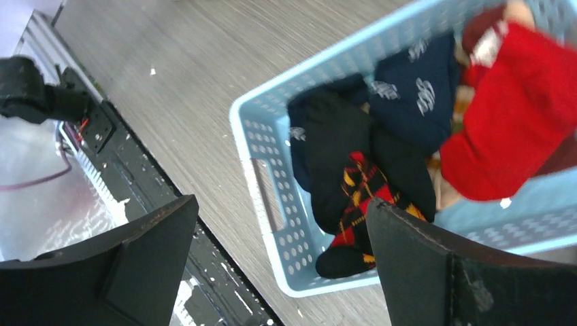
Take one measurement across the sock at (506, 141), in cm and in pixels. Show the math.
Real size ≈ 13.4 cm
Edge pixels: (476, 199), (557, 44)
Size in the image = √((557 − 476)² + (199 − 44)²) = 175 px
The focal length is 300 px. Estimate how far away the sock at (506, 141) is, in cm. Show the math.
Depth = focal length × real size / size in the image = 300 × 13.4 / 175 = 23.0 cm
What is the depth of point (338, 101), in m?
0.30
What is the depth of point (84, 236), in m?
0.54
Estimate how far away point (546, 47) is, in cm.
20.2
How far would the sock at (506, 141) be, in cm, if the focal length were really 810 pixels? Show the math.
Depth = focal length × real size / size in the image = 810 × 13.4 / 175 = 62.0 cm
